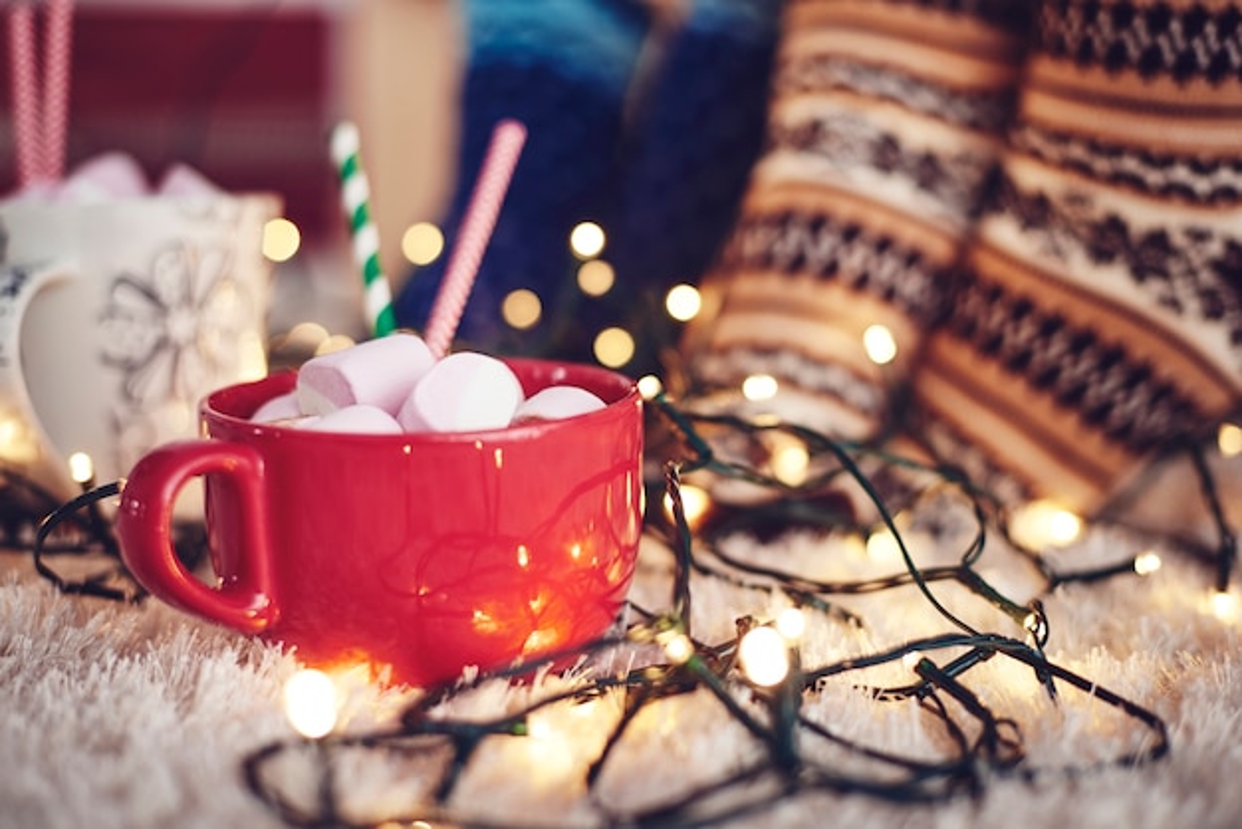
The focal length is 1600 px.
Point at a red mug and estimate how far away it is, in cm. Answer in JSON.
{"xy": [401, 530], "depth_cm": 35.6}
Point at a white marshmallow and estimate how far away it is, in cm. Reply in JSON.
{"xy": [364, 375], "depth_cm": 39.0}
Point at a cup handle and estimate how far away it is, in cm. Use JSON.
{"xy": [155, 532], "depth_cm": 35.4}
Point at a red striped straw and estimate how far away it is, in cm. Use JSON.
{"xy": [475, 235], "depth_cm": 45.7}
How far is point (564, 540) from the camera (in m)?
0.369
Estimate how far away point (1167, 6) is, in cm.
46.5
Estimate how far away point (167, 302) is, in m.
0.461
